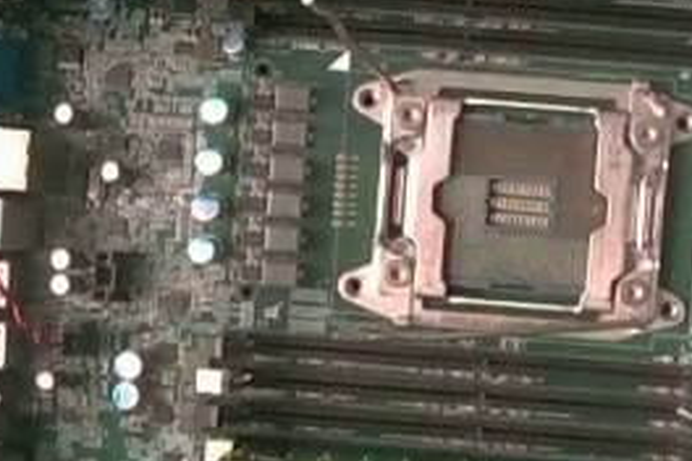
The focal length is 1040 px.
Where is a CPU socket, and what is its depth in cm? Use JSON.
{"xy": [522, 182], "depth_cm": 30.7}
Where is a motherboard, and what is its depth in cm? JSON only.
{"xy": [460, 231], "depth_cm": 30.7}
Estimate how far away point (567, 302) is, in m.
0.307
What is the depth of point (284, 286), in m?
0.311
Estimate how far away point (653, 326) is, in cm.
30.9
